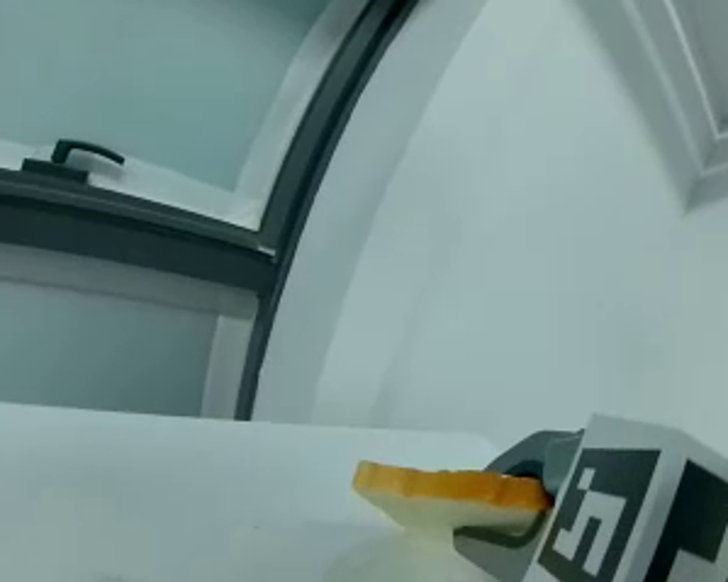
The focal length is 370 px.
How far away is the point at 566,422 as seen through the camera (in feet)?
2.950

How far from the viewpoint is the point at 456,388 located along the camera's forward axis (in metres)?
0.696

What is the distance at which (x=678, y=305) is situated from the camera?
0.824 meters

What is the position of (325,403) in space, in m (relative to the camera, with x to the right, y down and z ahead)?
(-0.062, 0.159, 0.542)

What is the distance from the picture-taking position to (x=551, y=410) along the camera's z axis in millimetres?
857

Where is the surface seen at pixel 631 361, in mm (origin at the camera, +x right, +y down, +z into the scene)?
(778, 172, 883)

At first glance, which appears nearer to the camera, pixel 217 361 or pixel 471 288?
pixel 471 288

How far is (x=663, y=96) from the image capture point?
758 millimetres

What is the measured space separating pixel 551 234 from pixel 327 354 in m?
0.508

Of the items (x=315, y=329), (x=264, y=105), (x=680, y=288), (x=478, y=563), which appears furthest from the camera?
(x=680, y=288)

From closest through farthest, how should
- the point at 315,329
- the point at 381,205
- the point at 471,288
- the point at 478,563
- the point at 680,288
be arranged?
the point at 478,563, the point at 381,205, the point at 315,329, the point at 471,288, the point at 680,288

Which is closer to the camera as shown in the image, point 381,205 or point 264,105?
point 381,205

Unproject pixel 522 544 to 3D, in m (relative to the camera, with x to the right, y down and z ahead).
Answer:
(0.078, 0.136, 0.154)

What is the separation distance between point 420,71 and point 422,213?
0.225 metres

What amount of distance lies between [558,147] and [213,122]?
2.057ft

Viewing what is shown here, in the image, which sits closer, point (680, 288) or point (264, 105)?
point (264, 105)

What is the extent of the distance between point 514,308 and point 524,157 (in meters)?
0.292

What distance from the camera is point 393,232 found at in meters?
0.534

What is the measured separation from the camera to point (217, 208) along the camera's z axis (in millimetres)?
745

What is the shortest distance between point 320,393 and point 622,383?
35.19 inches

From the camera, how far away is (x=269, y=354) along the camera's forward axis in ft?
2.393

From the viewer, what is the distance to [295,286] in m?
0.691

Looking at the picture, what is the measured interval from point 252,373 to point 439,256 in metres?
0.455
